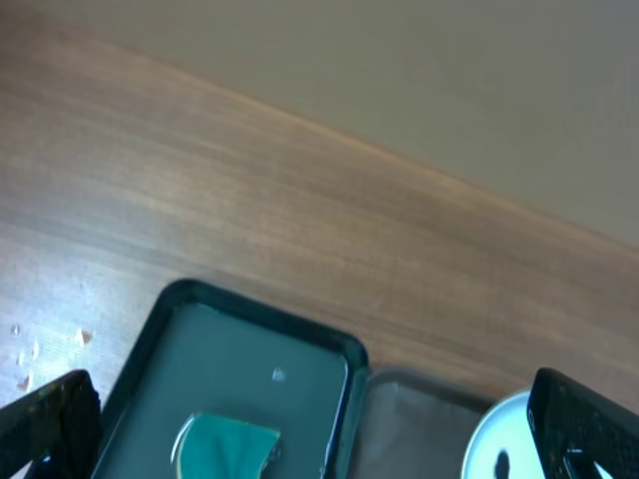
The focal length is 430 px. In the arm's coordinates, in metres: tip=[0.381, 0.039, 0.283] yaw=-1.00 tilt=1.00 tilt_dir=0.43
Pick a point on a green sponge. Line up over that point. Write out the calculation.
Green sponge: at (224, 447)
Spot straight below the gripper: (236, 463)
Error right in the picture ≈ -0.010 m
Error up in the picture ≈ 0.010 m
Picture right, in the arm's axes = (cos(yaw), sin(yaw)) = (cos(-1.00), sin(-1.00)) = (0.540, -0.841)
Picture up, in the arm's axes = (-sin(yaw), cos(yaw)) = (0.841, 0.540)
Move = error right × picture right + error up × picture up = -0.010 × (0.540, -0.841) + 0.010 × (0.841, 0.540) = (0.003, 0.014) m
Target = tip + move = (0.381, 0.039) + (0.003, 0.014) = (0.384, 0.053) m
Distance to move = √(0.003² + 0.014²) = 0.014 m
Lined up before moving (within 0.02 m)? 0.014 < 0.02, so yes
